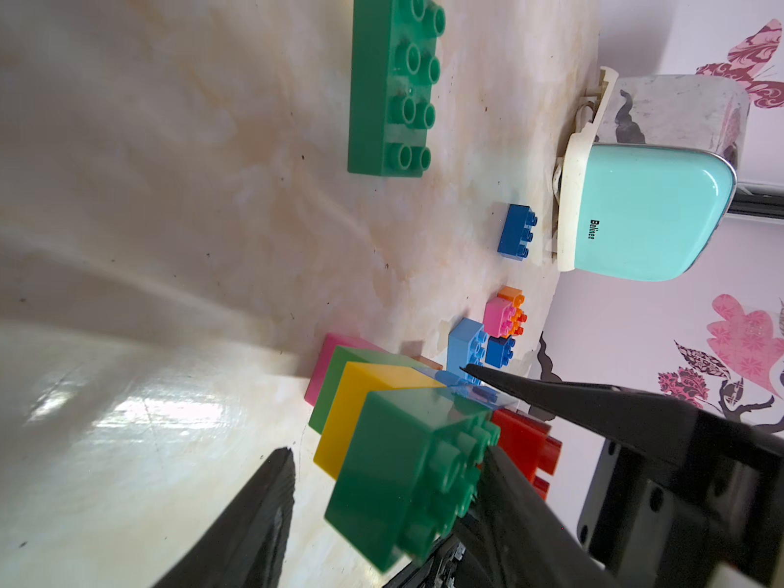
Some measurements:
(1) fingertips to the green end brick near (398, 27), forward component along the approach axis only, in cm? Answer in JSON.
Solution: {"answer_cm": 7.9}
